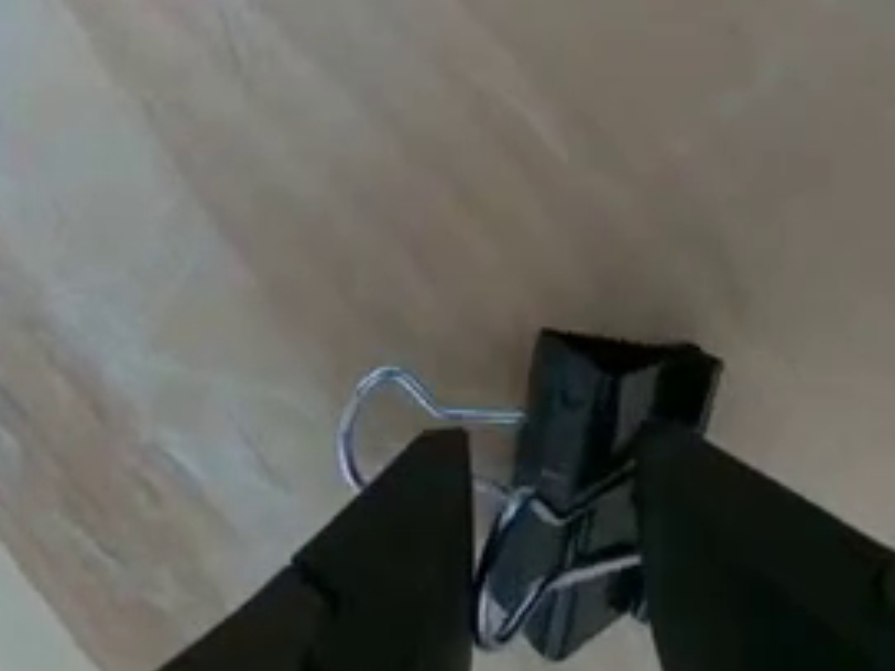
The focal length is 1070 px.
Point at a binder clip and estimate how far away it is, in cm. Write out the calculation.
Pixel: (556, 573)
Edge pixels: (502, 647), (533, 355)
Span in pixels = sqrt((533 - 502)**2 + (647 - 355)**2) = 294 px
Physical span ~ 3.4 cm
Depth = focal length * physical span / span in pixels = 1070 * 3.4 / 294 = 12.4 cm
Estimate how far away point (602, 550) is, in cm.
11.5
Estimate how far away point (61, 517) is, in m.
0.130
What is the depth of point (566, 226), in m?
0.118
